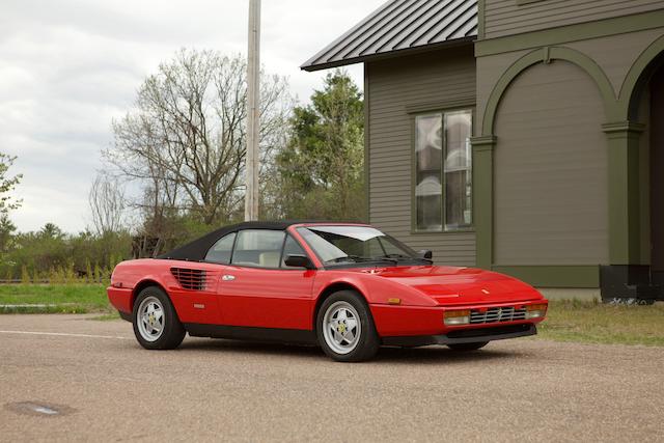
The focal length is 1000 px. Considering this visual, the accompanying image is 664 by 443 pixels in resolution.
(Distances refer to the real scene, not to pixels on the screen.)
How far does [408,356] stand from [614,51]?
27.4ft

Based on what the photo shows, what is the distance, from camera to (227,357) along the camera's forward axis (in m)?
9.84

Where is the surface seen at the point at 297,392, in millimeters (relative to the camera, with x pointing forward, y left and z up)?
(7254, 252, -1242)

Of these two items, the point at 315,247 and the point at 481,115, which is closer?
the point at 315,247

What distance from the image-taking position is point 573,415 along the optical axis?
6160 millimetres

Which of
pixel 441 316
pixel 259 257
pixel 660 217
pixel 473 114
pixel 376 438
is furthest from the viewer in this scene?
pixel 473 114

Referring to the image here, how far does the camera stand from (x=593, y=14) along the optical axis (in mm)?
16219

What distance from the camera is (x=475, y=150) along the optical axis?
57.5ft

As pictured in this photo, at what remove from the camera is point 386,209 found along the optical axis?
20828mm

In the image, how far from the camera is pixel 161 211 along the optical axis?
42.1 meters

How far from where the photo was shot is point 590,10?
53.3ft

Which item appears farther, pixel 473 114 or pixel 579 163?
pixel 473 114

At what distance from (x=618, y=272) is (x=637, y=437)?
10.5 m

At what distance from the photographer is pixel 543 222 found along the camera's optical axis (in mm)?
16703

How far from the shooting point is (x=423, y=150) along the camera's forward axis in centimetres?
2027

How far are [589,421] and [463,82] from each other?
14093mm

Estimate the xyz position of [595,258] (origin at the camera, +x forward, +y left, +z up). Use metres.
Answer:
(16.03, -4.22, -0.60)

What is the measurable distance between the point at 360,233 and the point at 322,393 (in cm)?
343

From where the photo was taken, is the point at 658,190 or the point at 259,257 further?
the point at 658,190

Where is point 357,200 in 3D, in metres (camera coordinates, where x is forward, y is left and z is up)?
(43.41, -1.10, 0.90)

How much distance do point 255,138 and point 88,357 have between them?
27.8ft

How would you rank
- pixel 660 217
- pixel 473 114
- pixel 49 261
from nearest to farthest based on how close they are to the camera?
pixel 660 217 < pixel 473 114 < pixel 49 261

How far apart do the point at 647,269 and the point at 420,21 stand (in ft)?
24.0
